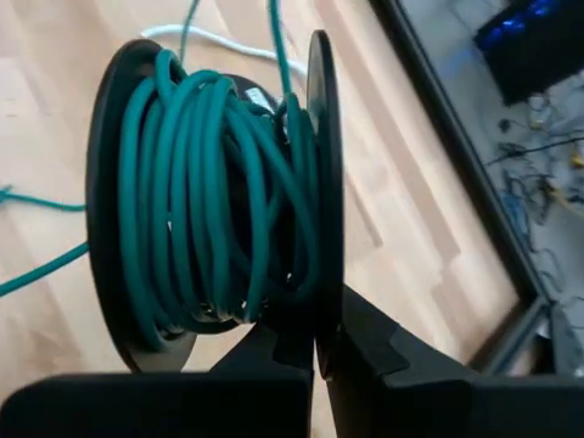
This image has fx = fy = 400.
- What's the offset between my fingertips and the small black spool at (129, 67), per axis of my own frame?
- It needs 4.4 centimetres to the left, 5.7 centimetres up and 0.1 centimetres back.
